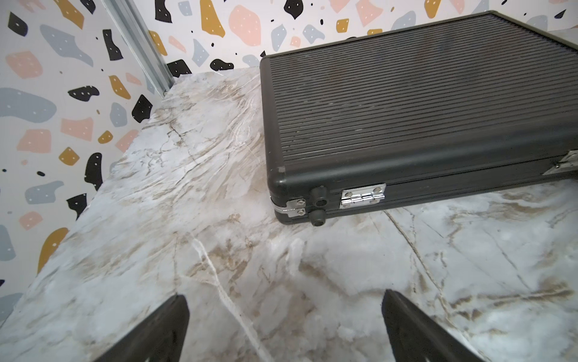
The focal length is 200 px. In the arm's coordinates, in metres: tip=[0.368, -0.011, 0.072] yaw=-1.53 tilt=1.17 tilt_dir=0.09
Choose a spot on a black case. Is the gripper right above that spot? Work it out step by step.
Black case: at (406, 109)
Going straight down, the gripper lands at: (297, 326)
Error right in the picture ≈ 0.100 m
Error up in the picture ≈ 0.129 m
Picture right, in the arm's axes = (cos(yaw), sin(yaw)) = (cos(-1.53), sin(-1.53)) = (0.041, -0.999)
Picture up, in the arm's axes = (-sin(yaw), cos(yaw)) = (0.999, 0.041)
Move = error right · picture right + error up · picture up = 0.100 · (0.041, -0.999) + 0.129 · (0.999, 0.041) = (0.133, -0.095) m
Target = tip + move = (0.368, -0.011) + (0.133, -0.095) = (0.501, -0.106) m
Length of the move = √(0.133² + (-0.095)²) = 0.163 m
Lined up (within 0.02 m)? 0.163 ≥ 0.02, so no
